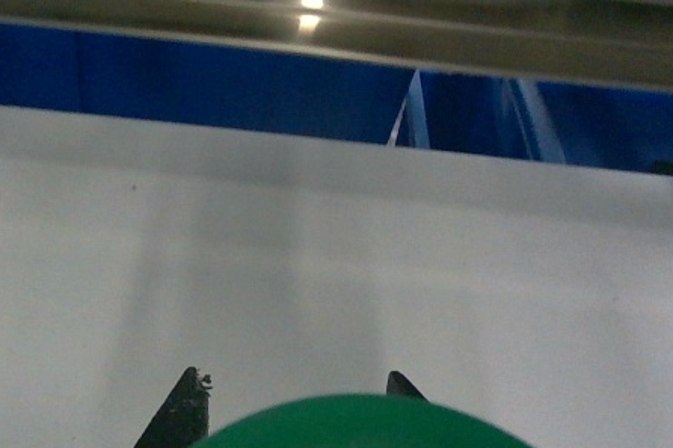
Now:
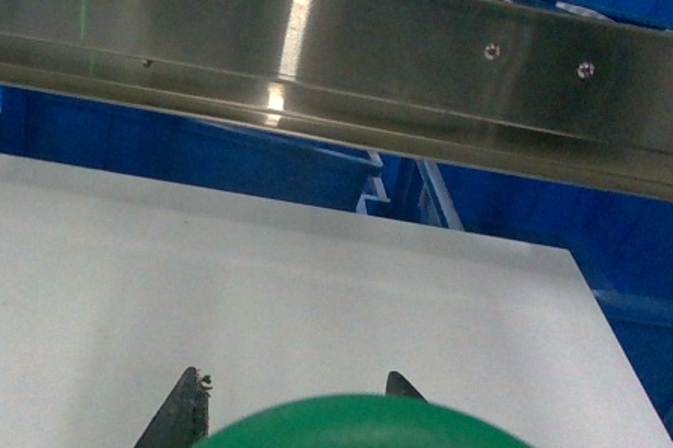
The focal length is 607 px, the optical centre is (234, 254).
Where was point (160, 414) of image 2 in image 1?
on the gripper
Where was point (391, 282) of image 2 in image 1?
[450, 271]
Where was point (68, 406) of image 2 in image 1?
out of view
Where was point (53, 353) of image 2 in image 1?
out of view
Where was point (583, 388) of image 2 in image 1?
out of view
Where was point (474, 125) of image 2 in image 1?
[608, 10]
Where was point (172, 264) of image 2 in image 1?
[111, 267]
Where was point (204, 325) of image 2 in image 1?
[153, 377]
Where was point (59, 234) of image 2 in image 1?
out of view
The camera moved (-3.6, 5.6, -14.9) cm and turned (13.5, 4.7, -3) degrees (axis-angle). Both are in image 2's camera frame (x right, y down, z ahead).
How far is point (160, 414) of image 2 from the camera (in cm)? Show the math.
In image 1: it moves with the camera, so can't triangulate
Depth ≈ 9.6 cm
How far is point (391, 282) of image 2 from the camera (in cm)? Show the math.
In image 1: (450, 271)
Lens distortion: small
Corrected for the turn = (450, 271) rotated by (-13.5, -4.7, 3) degrees = (397, 426)
Shift in y = 426 − 282 = 144 px
Pixels from centre = 426 − 254 = 172 px
Depth = (focal length × move down − pixels from centre × move ahead) ÷ shift = (607 × 5.6 − 172 × (-14.9)) ÷ 144 = (3399.2 − (-2562.8)) ÷ 144 = 5962 ÷ 144 = 41.4 cm
